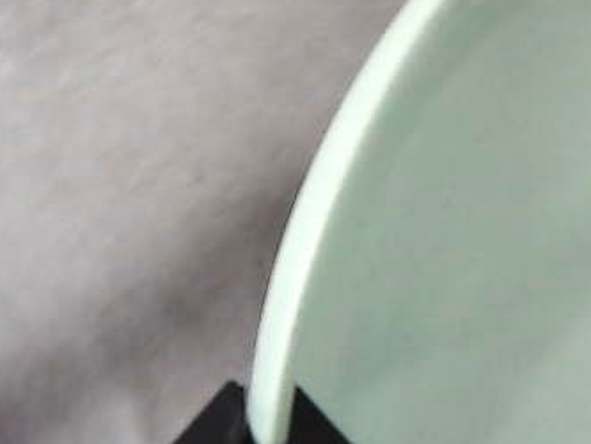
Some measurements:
Prompt: Between point 329,244 and point 20,412, what's closest to the camera?
Response: point 329,244

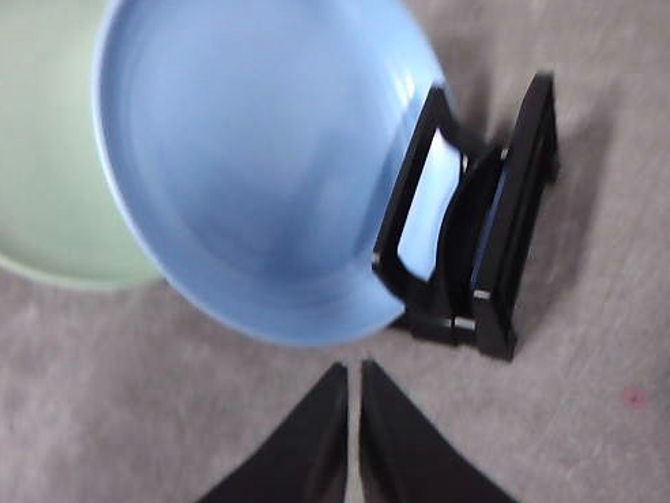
Prompt: Between point 583,146 and point 413,496, what's closest to the camera?
Response: point 413,496

